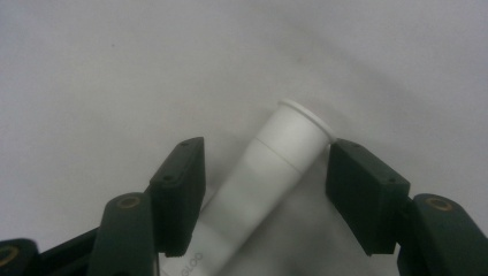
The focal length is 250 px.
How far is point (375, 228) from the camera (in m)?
0.07
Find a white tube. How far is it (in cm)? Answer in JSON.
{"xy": [294, 137], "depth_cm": 8.9}
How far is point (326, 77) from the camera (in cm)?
11.4
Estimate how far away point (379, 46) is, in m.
0.11
